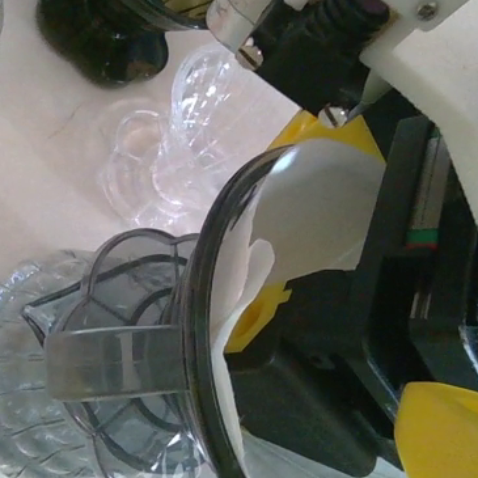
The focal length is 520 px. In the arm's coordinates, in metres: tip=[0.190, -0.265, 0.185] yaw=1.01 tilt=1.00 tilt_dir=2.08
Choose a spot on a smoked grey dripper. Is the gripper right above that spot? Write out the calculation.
Smoked grey dripper: pixel (140, 364)
Spot straight below the gripper: (121, 413)
Error right in the picture ~ 0.002 m
Error up in the picture ~ 0.010 m
Picture right, in the arm's axes = (cos(yaw), sin(yaw)) = (cos(1.01), sin(1.01)) = (0.532, 0.847)
Picture up, in the arm's axes = (-sin(yaw), cos(yaw)) = (-0.847, 0.532)
Move = error right * picture right + error up * picture up = 0.002 * (0.532, 0.847) + 0.010 * (-0.847, 0.532) = (-0.007, 0.007) m
Target = tip + move = (0.190, -0.265) + (-0.007, 0.007) = (0.183, -0.258) m
Distance to move = sqrt((-0.007)**2 + 0.007**2) = 0.010 m
Lined up (within 0.02 m)? 0.010 < 0.02, so yes
